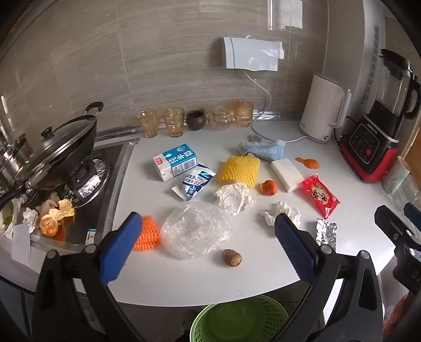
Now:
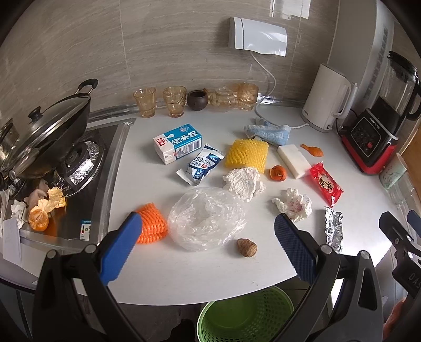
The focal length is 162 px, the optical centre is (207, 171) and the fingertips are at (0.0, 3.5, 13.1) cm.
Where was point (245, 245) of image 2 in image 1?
[229, 255]
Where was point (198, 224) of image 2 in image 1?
[187, 235]
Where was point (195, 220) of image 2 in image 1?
[187, 231]
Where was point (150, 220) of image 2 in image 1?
[145, 229]
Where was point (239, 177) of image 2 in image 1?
[228, 193]
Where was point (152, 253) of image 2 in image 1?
[146, 258]
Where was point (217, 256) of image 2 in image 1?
[204, 264]
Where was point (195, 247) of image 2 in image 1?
[183, 255]
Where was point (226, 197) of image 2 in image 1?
[213, 211]
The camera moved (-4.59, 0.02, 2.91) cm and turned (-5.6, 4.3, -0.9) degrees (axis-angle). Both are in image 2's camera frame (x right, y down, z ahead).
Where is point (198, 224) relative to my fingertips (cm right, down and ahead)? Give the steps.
In image 1: (187, 235)
Lens distortion: too large to triangulate
Estimated depth ~ 27.2 cm
Right of the camera ~ -1.6 cm
Down from the camera ~ 9.4 cm
Offset = (right, down, depth) - fingertips = (-1.6, 9.4, 27.2) - (0.0, 3.5, 13.1) = (-1.6, 5.9, 14.1) cm
Between the fingers? no
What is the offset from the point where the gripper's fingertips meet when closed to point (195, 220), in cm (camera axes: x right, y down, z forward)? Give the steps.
In image 1: (187, 231)
Lens distortion: too large to triangulate
Estimated depth ~ 28.0 cm
Right of the camera ~ -2.1 cm
Down from the camera ~ 8.7 cm
Offset = (right, down, depth) - fingertips = (-2.1, 8.7, 28.0) - (0.0, 3.5, 13.1) = (-2.1, 5.2, 14.9) cm
Between the fingers? no
